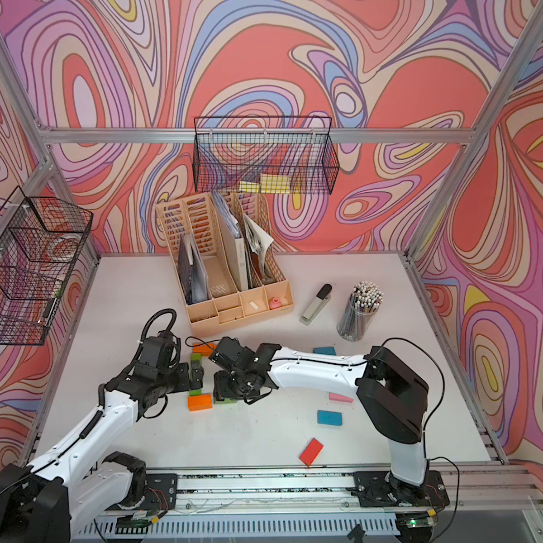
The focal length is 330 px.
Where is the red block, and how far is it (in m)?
(312, 449), 0.805 m
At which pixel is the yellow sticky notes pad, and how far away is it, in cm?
(277, 184), 84.1 cm
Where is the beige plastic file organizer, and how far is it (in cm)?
(230, 269), 105.8 cm
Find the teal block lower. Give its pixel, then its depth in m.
(334, 419), 0.851 m
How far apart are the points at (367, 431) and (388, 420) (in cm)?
42.0
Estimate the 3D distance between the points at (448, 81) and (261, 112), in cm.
47.2
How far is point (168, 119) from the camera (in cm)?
90.7
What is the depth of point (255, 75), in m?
0.84
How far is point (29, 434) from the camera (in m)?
0.88
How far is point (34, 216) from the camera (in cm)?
85.8
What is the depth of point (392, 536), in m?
0.71
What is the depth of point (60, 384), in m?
0.92
